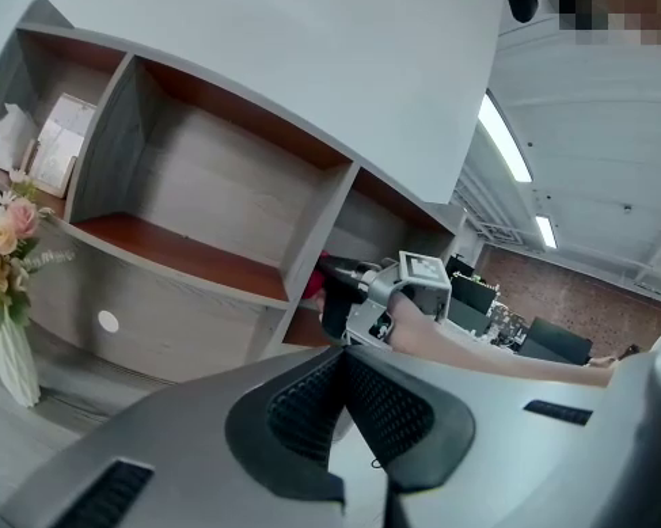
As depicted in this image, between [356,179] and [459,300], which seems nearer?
[356,179]

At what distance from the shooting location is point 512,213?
292.2 cm

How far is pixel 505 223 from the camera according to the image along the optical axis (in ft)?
10.870

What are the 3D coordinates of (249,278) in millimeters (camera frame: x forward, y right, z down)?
(288, -117, 22)

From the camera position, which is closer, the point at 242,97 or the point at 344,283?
the point at 242,97

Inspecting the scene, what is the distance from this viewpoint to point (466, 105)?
1.344ft

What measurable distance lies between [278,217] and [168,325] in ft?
0.980

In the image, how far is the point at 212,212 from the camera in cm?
31.8

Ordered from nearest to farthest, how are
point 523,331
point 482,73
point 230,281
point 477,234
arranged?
point 230,281, point 482,73, point 523,331, point 477,234

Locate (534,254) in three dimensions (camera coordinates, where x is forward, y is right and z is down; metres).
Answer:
(3.307, 4.511, -0.106)

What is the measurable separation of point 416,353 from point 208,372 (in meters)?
0.435

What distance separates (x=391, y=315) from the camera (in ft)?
0.782

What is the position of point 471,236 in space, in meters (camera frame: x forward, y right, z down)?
(4.166, 3.345, -0.599)

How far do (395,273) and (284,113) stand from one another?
0.762ft

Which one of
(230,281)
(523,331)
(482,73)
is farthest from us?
(523,331)

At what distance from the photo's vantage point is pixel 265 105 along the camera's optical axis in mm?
184

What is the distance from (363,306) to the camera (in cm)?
23.6

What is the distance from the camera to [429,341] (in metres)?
0.214

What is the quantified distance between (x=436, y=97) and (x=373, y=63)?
0.191 m

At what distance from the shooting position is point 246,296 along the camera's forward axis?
0.825 ft

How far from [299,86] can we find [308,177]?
6.60 inches

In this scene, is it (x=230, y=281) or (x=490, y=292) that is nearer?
(x=230, y=281)

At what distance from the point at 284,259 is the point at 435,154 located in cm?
43.6
